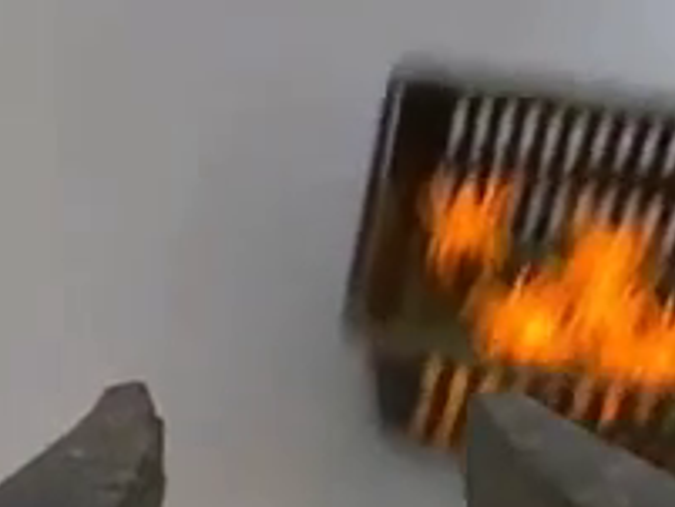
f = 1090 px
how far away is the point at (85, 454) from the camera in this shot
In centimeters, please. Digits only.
8.6
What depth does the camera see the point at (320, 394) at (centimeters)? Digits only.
31.2
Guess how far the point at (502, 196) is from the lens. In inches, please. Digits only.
13.8
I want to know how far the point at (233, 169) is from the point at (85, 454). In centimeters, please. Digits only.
29.8
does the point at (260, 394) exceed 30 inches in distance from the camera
Nope.
